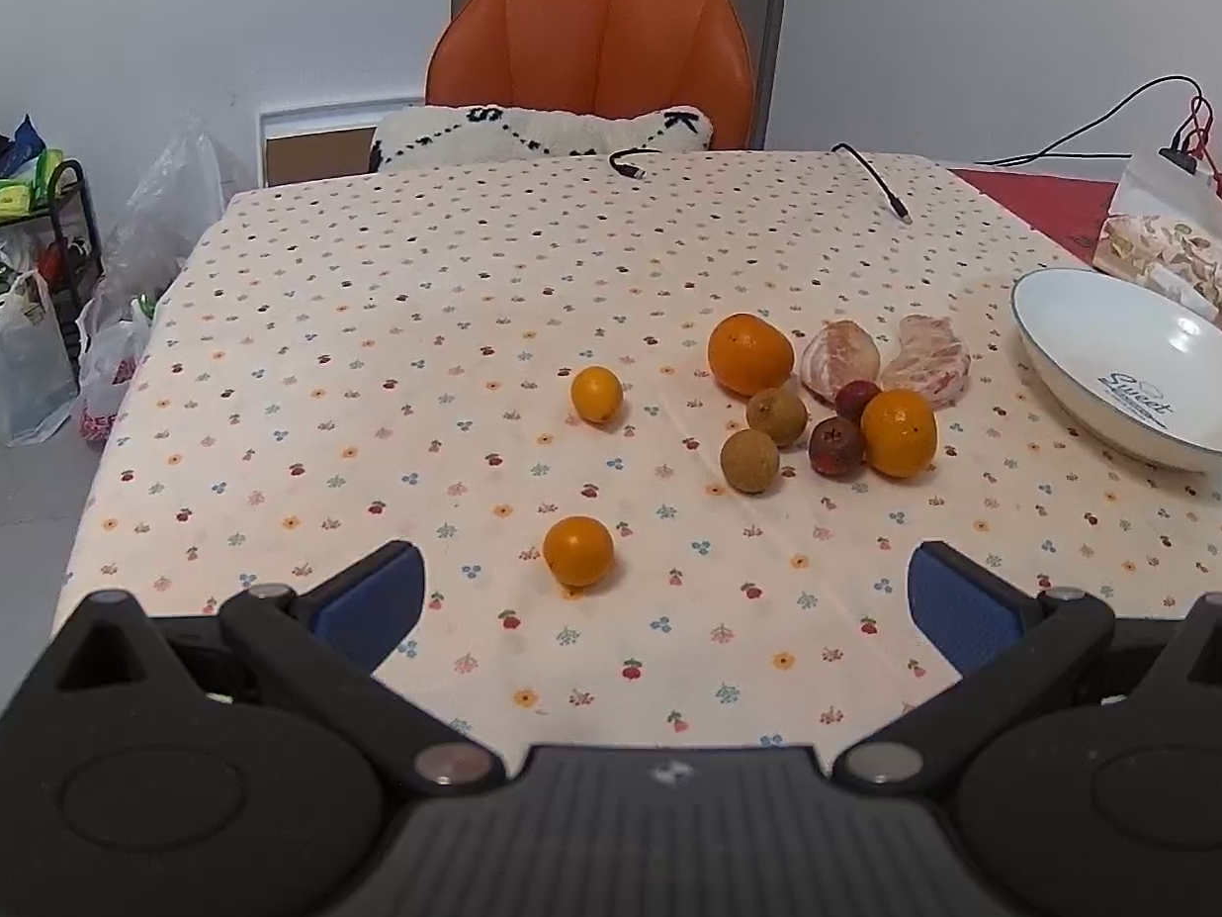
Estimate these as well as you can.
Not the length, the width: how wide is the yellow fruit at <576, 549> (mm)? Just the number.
25
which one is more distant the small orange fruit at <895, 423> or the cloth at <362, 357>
cloth
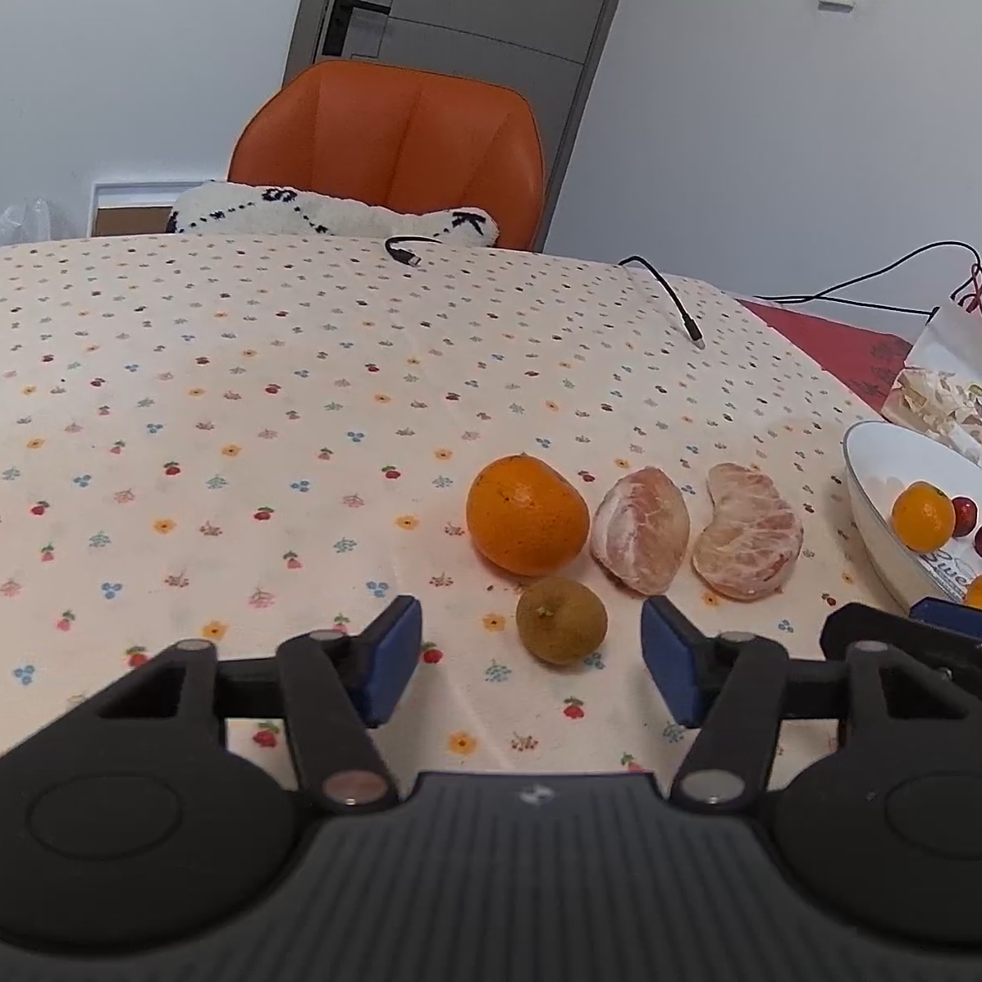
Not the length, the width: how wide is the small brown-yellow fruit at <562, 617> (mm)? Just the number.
27
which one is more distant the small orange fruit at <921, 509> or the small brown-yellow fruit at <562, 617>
small orange fruit
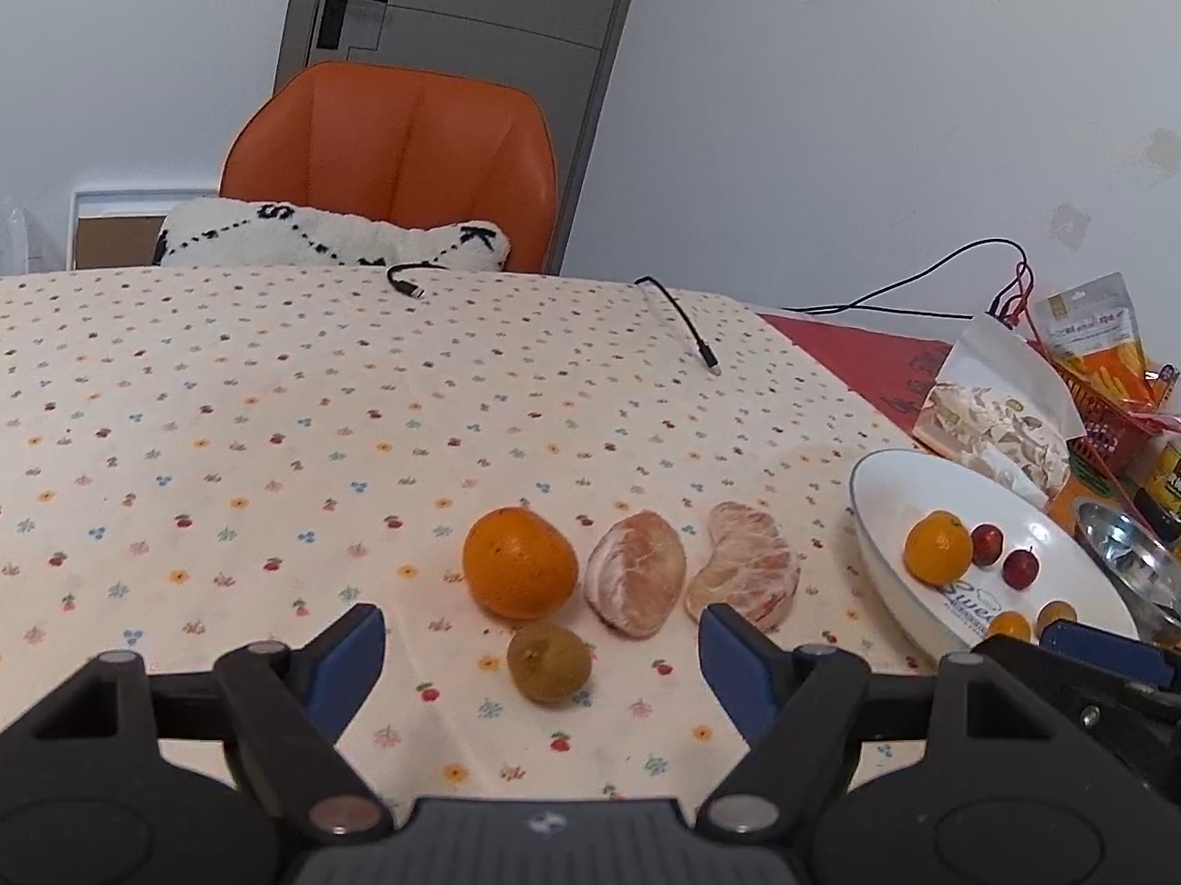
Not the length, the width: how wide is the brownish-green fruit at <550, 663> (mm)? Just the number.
28
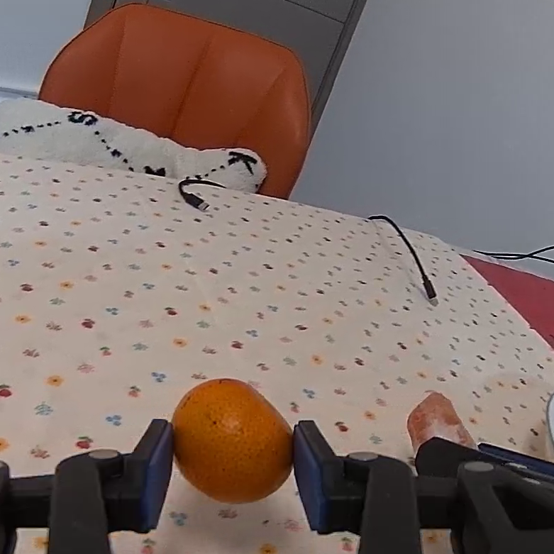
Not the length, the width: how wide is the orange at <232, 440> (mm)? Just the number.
39
